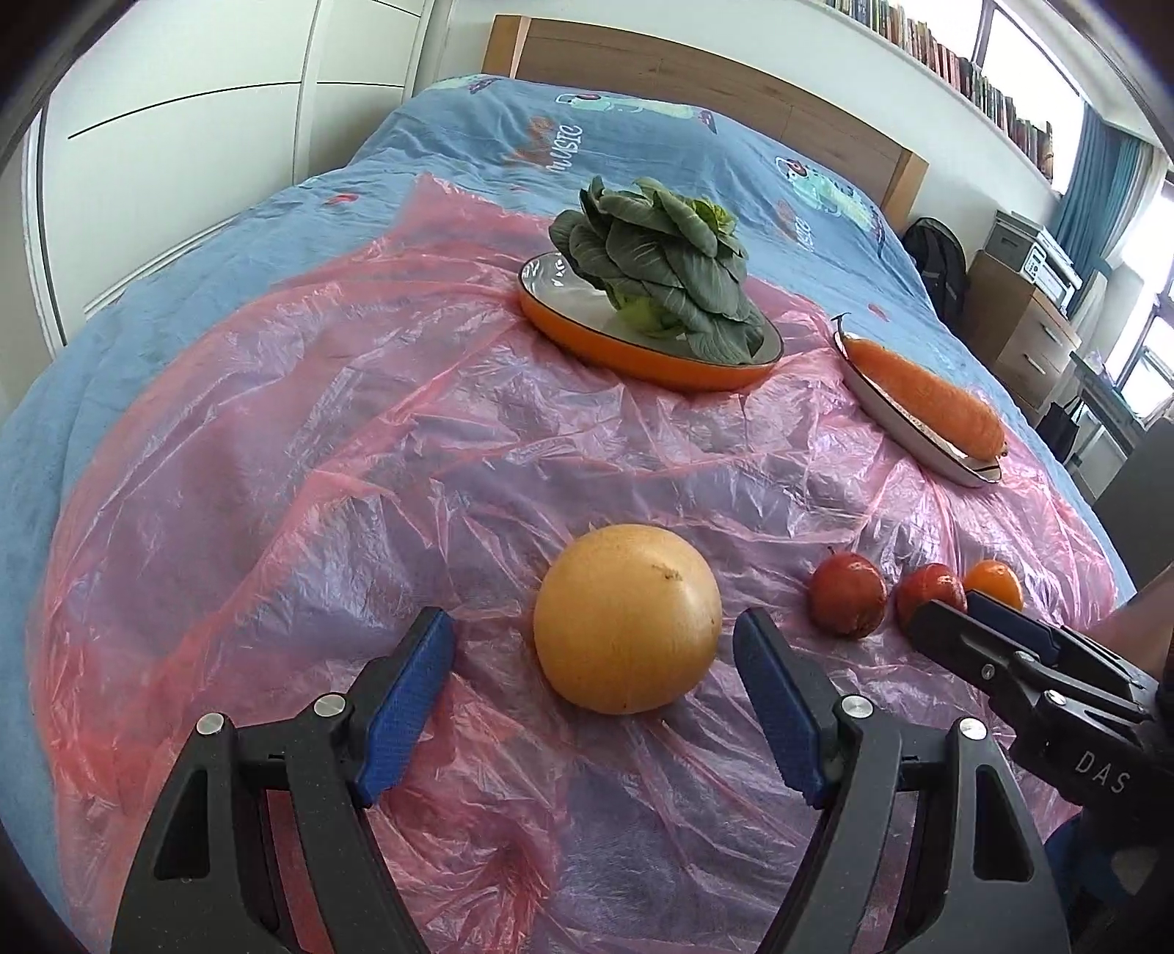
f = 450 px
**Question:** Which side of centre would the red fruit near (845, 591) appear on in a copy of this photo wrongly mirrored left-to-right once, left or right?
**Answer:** Left

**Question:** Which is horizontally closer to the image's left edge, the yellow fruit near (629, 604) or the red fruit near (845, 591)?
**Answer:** The yellow fruit

